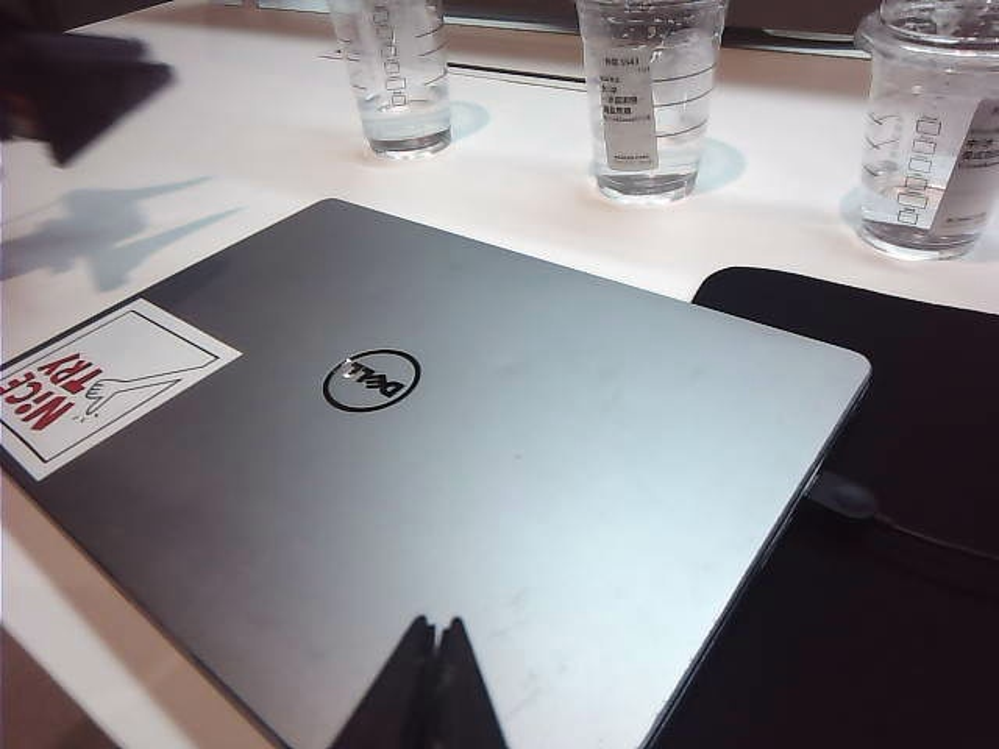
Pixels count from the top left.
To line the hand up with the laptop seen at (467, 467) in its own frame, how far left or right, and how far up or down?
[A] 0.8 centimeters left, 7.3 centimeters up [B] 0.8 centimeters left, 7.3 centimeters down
[B] 0.8 centimeters left, 7.3 centimeters down
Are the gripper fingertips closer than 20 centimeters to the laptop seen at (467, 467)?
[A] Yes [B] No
[A] Yes
